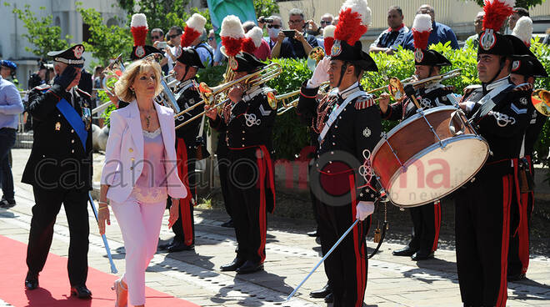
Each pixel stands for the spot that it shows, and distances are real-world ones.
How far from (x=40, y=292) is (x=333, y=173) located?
2.85m

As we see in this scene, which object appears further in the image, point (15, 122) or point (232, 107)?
point (15, 122)

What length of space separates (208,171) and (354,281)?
22.2 feet

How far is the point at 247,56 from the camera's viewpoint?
7.48 meters

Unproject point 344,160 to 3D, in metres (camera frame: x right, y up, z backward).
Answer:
(0.50, -0.05, -5.55)

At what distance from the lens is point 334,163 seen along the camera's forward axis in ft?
18.2

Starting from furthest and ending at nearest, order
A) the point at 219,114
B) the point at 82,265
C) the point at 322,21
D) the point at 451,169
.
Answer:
the point at 322,21 → the point at 219,114 → the point at 82,265 → the point at 451,169

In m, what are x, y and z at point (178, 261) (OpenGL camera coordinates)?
(-0.98, -1.10, -7.87)

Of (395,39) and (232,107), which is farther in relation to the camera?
(395,39)

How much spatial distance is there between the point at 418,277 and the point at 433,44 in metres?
3.40

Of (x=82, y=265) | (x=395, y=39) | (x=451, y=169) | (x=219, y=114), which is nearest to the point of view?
(x=451, y=169)

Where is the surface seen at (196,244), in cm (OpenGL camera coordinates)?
(-89, -103, -873)

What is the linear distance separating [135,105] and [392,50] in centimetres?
516

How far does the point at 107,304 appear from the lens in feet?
20.4

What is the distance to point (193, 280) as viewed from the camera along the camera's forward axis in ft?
22.8

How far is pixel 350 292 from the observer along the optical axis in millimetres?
5488

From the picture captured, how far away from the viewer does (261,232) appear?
735 cm

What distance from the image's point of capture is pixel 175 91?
8.57 metres

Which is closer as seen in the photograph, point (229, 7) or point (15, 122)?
point (15, 122)

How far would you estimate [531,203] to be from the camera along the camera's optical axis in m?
6.97

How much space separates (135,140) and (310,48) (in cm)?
535

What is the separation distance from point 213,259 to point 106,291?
1.49 metres

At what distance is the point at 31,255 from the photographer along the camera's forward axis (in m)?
6.72
